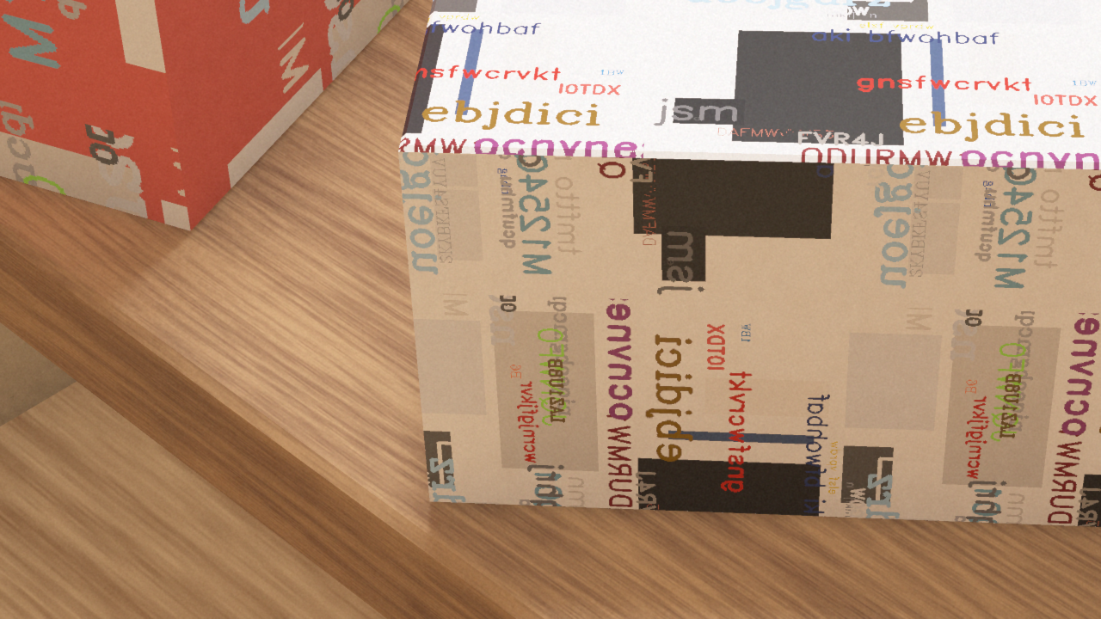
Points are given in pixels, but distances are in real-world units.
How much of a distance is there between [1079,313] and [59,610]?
1005 mm

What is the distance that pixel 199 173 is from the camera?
0.50 metres

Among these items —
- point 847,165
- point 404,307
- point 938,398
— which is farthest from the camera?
point 404,307

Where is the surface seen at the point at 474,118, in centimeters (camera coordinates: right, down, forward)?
(-1.2, -3.0, 40.2)

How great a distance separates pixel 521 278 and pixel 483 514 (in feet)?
0.17

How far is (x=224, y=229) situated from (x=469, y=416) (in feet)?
0.32

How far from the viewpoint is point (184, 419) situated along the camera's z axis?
1.598ft

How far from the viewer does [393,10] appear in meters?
0.56

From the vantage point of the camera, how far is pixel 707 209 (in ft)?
1.31

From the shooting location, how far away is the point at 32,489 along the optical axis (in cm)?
141.0

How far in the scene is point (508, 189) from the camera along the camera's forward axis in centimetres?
40.0

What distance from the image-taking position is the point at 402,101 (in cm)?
54.0

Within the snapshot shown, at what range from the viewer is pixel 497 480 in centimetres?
44.0

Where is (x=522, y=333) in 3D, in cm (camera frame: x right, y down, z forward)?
(-0.5, 0.4, 41.9)

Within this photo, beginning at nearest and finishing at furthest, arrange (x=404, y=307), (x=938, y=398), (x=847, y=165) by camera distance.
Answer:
(x=847, y=165) < (x=938, y=398) < (x=404, y=307)

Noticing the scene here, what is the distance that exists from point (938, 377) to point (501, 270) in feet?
0.24

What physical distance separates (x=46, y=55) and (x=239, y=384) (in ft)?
0.26

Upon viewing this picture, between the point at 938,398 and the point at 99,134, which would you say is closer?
the point at 938,398

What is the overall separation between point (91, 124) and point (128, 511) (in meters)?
0.92

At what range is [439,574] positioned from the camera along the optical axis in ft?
1.44

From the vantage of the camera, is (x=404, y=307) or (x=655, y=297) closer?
(x=655, y=297)

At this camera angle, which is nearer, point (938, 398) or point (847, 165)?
point (847, 165)

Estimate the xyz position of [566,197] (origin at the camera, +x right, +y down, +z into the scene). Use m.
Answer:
(0.002, -0.018, 0.400)
